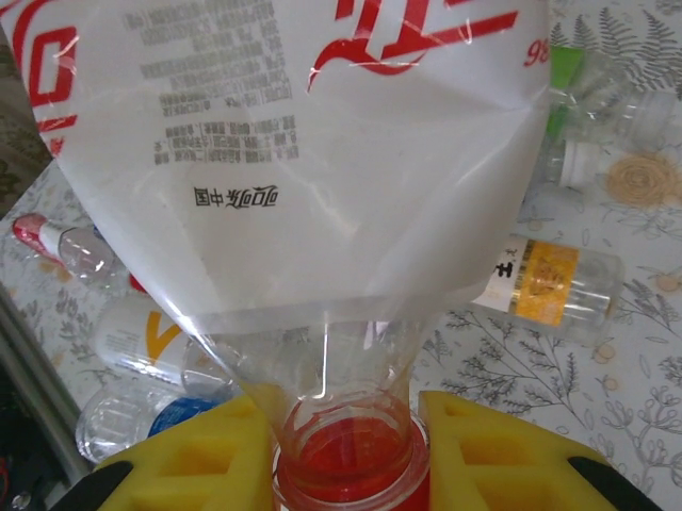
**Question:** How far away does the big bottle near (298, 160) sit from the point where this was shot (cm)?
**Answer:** 6

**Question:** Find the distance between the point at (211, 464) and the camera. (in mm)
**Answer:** 72

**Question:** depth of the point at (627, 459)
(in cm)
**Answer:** 24

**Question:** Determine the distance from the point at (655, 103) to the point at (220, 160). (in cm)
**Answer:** 31

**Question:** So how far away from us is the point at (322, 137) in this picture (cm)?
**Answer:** 6

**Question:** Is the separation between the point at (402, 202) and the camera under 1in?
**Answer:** no

